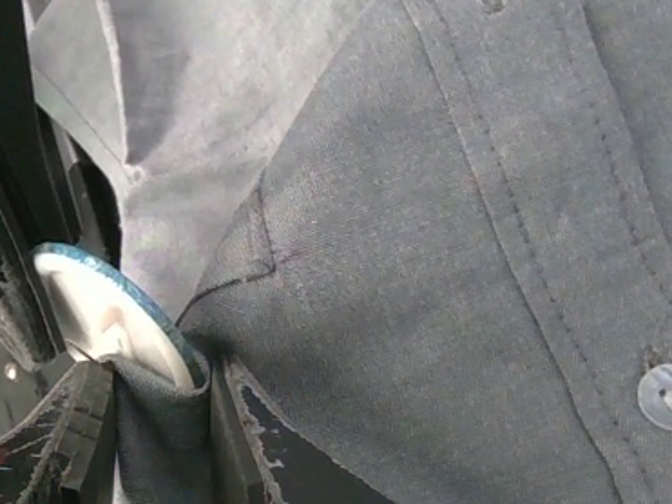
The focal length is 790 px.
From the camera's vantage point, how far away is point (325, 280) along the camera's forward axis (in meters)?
0.18

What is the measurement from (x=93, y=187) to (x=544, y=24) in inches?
9.55

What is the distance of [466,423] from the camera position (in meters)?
0.18

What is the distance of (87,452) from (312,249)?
0.09 meters

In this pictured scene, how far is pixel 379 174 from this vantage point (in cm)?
19.4

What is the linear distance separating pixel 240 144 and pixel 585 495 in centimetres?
17.0

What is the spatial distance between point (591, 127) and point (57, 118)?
0.30 metres

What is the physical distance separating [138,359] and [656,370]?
10.7 centimetres

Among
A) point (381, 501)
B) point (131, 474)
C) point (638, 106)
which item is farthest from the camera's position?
point (638, 106)

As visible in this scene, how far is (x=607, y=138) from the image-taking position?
0.19 metres

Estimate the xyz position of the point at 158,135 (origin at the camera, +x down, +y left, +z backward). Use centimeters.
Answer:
(-4.9, 7.5, -32.5)

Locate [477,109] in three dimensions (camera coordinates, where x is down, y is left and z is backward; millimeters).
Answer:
(-34, -33, -199)

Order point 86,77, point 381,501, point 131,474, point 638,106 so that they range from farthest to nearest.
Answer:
point 86,77
point 638,106
point 131,474
point 381,501

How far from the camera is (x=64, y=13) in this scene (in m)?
0.43

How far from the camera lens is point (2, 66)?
0.422 ft

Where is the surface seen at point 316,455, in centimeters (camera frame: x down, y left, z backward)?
(2.5, 0.3, -9.6)

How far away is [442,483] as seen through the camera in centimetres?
17.5

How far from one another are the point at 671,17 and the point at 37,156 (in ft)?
0.49

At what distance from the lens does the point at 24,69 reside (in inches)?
5.19

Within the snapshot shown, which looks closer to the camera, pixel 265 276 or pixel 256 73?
pixel 265 276

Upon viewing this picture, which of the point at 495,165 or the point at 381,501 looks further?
the point at 495,165

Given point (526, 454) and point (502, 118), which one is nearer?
point (526, 454)

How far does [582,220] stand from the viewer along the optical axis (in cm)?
18.7
